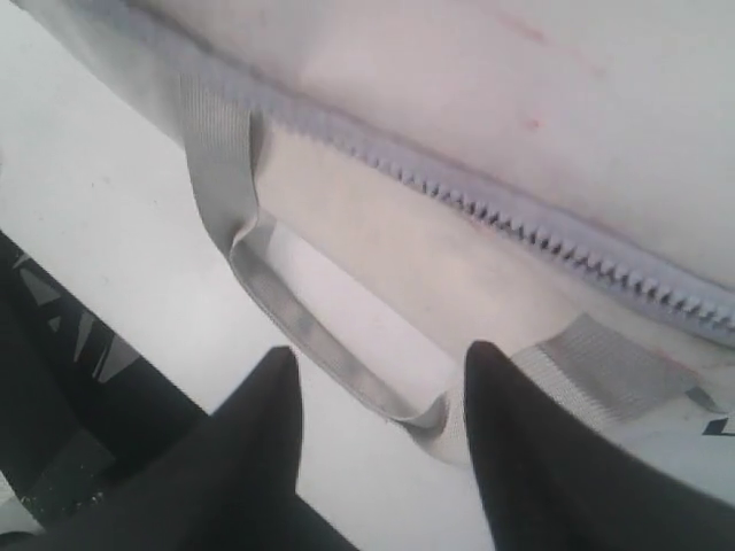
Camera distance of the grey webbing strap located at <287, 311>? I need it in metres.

0.304 m.

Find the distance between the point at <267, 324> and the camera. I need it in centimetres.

31.3 cm.

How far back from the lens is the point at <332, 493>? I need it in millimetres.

302 mm.

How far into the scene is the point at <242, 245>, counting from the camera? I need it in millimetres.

307 mm.

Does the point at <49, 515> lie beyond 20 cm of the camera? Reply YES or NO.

YES.

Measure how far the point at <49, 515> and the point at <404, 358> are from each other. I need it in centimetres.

34.9 cm.

